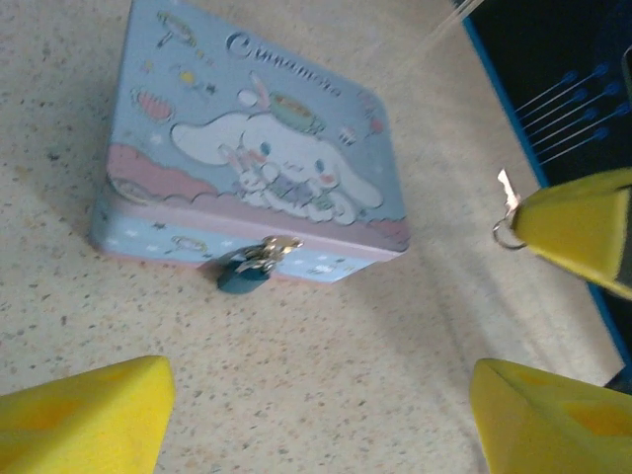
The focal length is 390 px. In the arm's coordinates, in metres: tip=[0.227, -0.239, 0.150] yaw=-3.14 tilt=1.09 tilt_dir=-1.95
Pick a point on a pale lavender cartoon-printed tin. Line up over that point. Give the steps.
Pale lavender cartoon-printed tin: at (242, 143)
Going straight down, the gripper lands at: (161, 410)
Error right in the image ≈ -0.004 m
Error up in the image ≈ 0.120 m
Image right, in the arm's axes = (cos(yaw), sin(yaw)) = (cos(-3.14), sin(-3.14)) = (-1.000, -0.002)
Image up, in the arm's axes = (-sin(yaw), cos(yaw)) = (0.002, -1.000)
Move = error right × image right + error up × image up = -0.004 × (-1.000, -0.002) + 0.120 × (0.002, -1.000) = (0.004, -0.120) m
New position = tip + move = (0.227, -0.239) + (0.004, -0.120) = (0.231, -0.359) m
Length of the move = √(0.004² + (-0.120)²) = 0.120 m
Lined up to begin with (within 0.02 m)? 0.120 ≥ 0.02, so no
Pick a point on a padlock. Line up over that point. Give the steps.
Padlock: at (247, 274)
Going straight down, the gripper lands at: (161, 410)
Error right in the image ≈ 0.028 m
Error up in the image ≈ 0.073 m
Image right, in the arm's axes = (cos(yaw), sin(yaw)) = (cos(-3.14), sin(-3.14)) = (-1.000, -0.002)
Image up, in the arm's axes = (-sin(yaw), cos(yaw)) = (0.002, -1.000)
Move = error right × image right + error up × image up = 0.028 × (-1.000, -0.002) + 0.073 × (0.002, -1.000) = (-0.028, -0.073) m
New position = tip + move = (0.227, -0.239) + (-0.028, -0.073) = (0.199, -0.312) m
Length of the move = √((-0.028)² + (-0.073)²) = 0.078 m
Lined up to begin with (within 0.02 m)? 0.078 ≥ 0.02, so no
